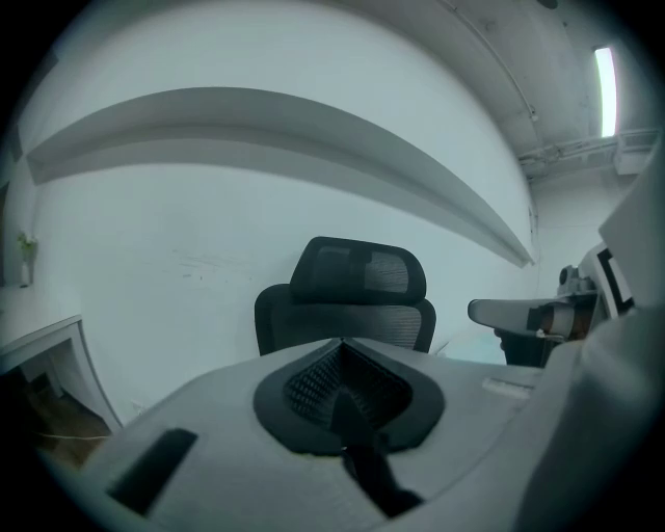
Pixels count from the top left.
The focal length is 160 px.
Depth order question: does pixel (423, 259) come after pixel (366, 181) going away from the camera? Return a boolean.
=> true
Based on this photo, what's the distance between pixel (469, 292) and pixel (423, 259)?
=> 0.526 meters
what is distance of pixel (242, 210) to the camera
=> 0.400 meters
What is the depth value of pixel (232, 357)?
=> 0.391 meters
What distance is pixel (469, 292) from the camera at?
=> 0.805 meters
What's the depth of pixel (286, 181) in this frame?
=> 0.437 meters
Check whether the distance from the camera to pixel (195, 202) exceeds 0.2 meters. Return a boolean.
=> true
